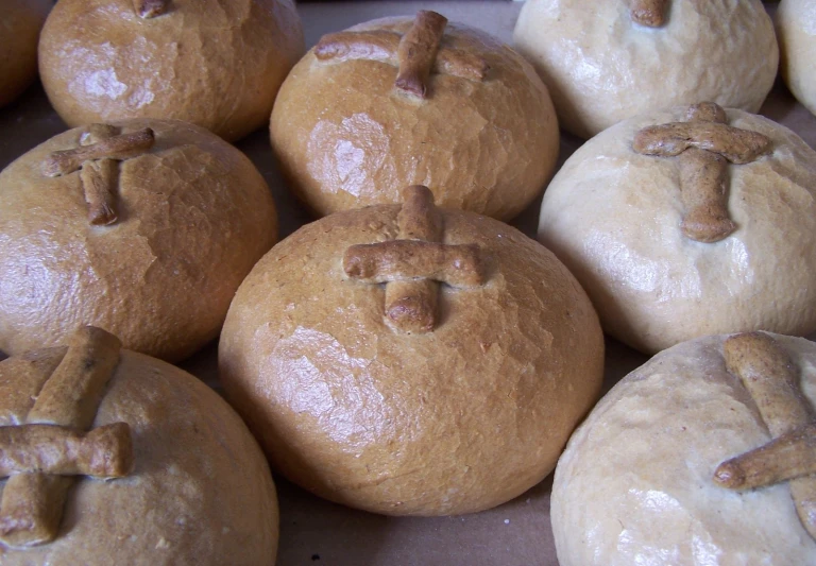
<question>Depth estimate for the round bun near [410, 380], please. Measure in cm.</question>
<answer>48.5 cm</answer>
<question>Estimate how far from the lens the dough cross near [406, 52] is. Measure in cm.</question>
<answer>60.3 cm</answer>
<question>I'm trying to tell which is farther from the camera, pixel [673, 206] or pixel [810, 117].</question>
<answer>pixel [810, 117]</answer>
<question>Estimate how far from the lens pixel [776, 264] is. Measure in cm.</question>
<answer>53.8 cm</answer>
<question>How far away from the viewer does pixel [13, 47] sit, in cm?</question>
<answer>71.7 cm</answer>
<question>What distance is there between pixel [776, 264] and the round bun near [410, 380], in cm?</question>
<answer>20.3 cm</answer>
